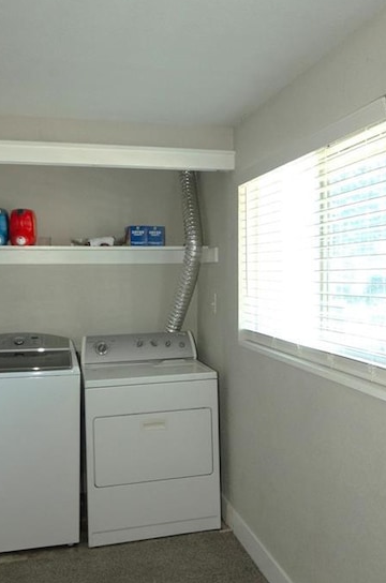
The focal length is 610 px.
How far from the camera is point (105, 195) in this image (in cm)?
408

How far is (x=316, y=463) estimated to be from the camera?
8.00 ft

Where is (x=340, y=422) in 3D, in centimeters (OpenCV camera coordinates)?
(54, 48, 223)

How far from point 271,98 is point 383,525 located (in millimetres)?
1915

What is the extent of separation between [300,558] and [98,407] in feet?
4.45

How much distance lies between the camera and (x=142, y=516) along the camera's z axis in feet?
11.4

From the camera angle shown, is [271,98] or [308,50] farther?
[271,98]

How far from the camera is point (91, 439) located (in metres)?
3.42

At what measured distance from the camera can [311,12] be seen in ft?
6.25

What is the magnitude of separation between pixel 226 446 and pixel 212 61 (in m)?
2.24

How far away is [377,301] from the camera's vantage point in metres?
2.04

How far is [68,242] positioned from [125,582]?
80.2 inches

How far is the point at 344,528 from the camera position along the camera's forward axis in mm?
2228

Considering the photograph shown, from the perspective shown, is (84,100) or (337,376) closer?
(337,376)

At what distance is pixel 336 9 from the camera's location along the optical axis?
1879mm

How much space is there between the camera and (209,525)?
141 inches

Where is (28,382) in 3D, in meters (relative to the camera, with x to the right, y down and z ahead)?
(-0.88, 0.48, 3.37)

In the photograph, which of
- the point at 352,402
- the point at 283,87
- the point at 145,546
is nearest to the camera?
the point at 352,402

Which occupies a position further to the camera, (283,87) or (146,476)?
(146,476)

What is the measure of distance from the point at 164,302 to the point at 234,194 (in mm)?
1067

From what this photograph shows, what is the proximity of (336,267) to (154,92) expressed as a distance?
1.19 m

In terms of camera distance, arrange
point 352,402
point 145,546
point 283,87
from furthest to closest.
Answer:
point 145,546
point 283,87
point 352,402

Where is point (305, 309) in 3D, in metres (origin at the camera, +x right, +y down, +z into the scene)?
(0.48, 0.07, 2.59)
